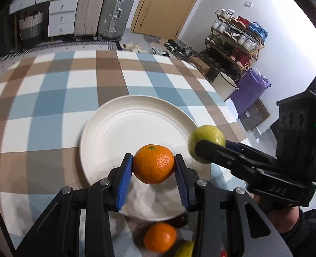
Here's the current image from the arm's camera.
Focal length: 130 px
Looking from the camera, how much further away is the point at column 161, row 24 than the orange at column 153, row 164? (Unit: inches)
64.3

Which is closer to where the photo was taken from, the point at column 153, row 164 or the plate at column 118, row 126?
point at column 153, row 164

From this vantage point, how far off is the point at column 199, row 46? (Unit: inches)
70.1

Work out how far the plate at column 118, row 126 is from the orange at column 153, row 164. (Unit: inches)
4.4

depth from camera for the point at column 234, row 98
(Unit: inches)
47.7

Please compare the point at column 124, row 232 and the point at column 203, row 48 and say which is nearer to the camera.
point at column 124, row 232

Depth to the point at column 41, row 131, please. (Unit: inches)
5.7

